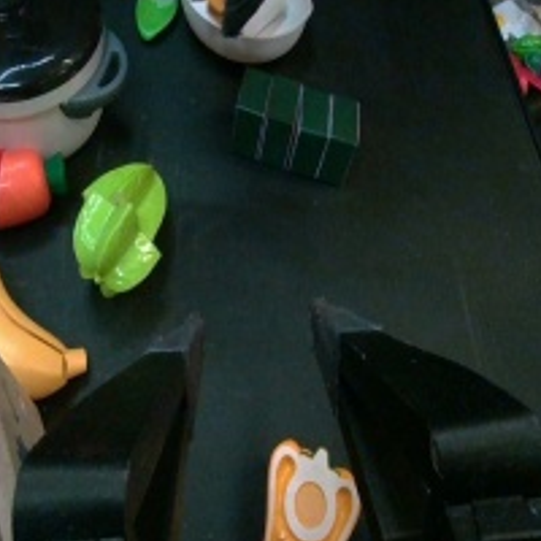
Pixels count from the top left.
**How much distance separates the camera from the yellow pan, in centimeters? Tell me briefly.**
I don't see any yellow pan in this image.

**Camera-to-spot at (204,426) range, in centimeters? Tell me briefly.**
About 25.3 centimetres from the camera.

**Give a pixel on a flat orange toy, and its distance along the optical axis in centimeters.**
(307,520), 21.1 centimetres

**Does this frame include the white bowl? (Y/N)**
Y

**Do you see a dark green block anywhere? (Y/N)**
Y

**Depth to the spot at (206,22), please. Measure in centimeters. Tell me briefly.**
Maybe 34.4 centimetres.

